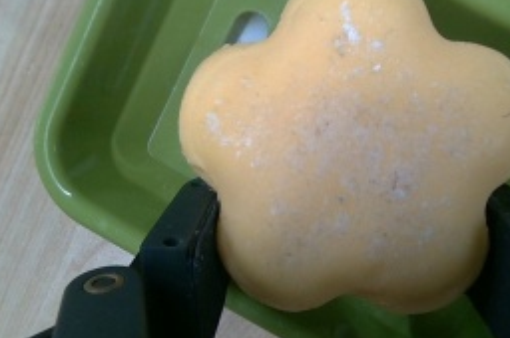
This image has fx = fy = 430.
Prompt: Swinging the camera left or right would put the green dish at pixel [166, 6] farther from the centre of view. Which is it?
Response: right

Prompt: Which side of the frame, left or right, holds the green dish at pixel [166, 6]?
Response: left

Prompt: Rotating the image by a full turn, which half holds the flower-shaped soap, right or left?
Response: right

